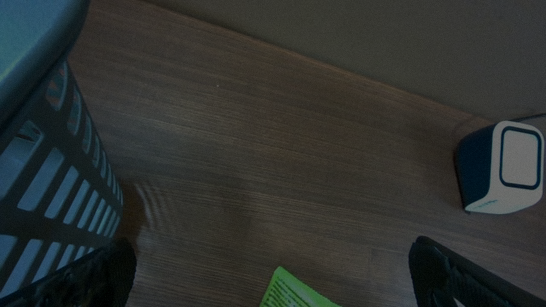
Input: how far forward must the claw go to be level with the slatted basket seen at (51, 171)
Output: Roughly 4.0 centimetres.
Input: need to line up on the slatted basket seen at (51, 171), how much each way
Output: Approximately 10.3 centimetres left and 0.9 centimetres up.
